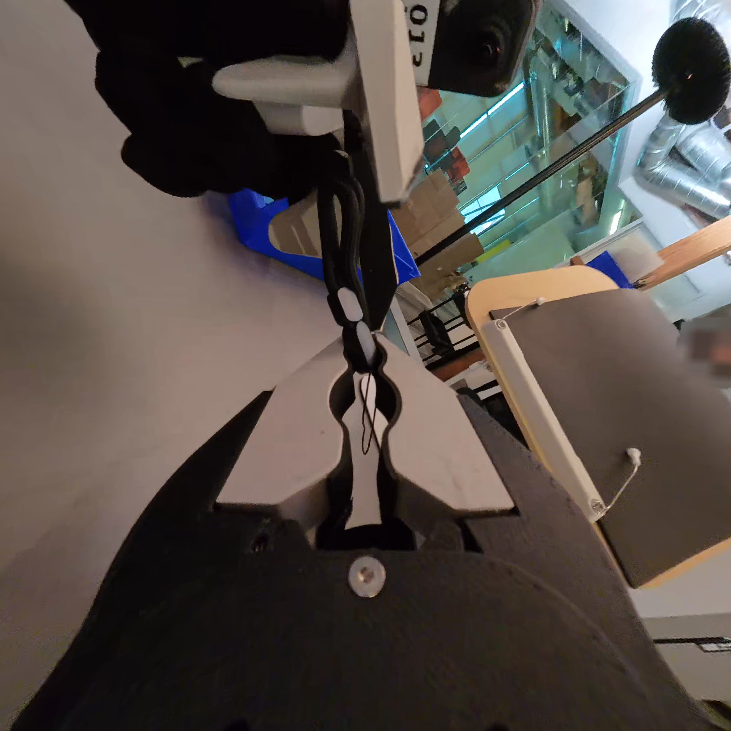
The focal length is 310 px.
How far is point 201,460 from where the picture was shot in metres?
0.07

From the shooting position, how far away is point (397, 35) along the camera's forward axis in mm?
82

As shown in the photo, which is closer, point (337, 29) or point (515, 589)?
point (515, 589)

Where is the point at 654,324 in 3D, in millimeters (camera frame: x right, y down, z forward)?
(387, -55, 410)

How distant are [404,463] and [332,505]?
20 millimetres

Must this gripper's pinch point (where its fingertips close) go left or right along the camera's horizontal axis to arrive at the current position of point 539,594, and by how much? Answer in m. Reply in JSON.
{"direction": "right", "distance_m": 0.027}

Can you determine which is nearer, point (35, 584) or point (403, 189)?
point (403, 189)

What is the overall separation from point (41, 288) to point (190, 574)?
0.656ft

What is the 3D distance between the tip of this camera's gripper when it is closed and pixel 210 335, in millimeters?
153

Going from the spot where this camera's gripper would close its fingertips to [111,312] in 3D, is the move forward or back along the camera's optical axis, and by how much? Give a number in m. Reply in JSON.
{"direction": "forward", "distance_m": 0.037}

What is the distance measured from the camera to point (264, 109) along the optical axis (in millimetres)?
135

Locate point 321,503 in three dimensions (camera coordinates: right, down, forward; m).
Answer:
(-0.010, 0.031, 0.069)

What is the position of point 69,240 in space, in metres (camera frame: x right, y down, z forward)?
(-0.182, -0.077, 0.188)

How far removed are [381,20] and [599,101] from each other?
17.251 feet

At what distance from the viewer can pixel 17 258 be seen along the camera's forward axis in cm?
16.3

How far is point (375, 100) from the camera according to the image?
0.08m

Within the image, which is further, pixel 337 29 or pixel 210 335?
pixel 210 335

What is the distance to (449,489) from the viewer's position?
0.07m

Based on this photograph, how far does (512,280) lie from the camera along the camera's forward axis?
1.298 feet

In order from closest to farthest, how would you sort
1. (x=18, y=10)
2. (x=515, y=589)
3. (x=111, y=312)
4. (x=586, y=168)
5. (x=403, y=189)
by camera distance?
(x=515, y=589) → (x=403, y=189) → (x=111, y=312) → (x=18, y=10) → (x=586, y=168)

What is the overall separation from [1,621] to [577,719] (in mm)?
180

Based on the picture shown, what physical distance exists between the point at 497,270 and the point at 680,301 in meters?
2.16

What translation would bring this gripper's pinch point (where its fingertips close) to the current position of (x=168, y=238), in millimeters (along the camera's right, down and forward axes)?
(-163, -90, 100)

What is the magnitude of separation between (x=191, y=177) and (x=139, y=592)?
167mm

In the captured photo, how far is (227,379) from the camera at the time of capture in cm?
23.6

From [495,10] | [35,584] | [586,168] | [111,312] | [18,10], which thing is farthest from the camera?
[586,168]

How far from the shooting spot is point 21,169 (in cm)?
18.5
